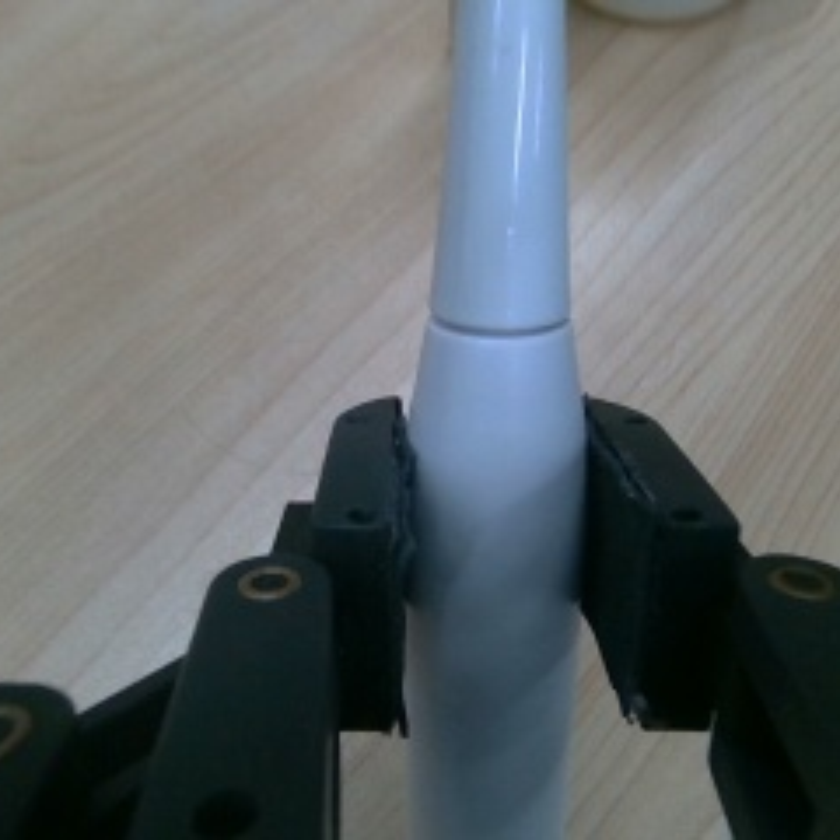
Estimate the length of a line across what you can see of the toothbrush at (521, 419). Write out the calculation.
True span ≈ 2.1 cm
Edge pixels: (410, 418), (582, 421)
Span in the image = sqrt((582 - 410)^2 + (421 - 418)^2) = 172 px
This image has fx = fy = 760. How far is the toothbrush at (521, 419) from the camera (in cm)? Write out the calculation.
Depth = focal length * true span / span in the image = 760 * 2.1 / 172 = 9.3 cm
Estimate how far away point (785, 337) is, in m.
0.196
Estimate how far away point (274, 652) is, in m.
0.063
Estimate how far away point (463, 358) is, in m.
0.088
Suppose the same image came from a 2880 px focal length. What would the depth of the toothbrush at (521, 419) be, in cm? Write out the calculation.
Depth = focal length * true span / span in the image = 2880 * 2.1 / 172 = 35.2 cm
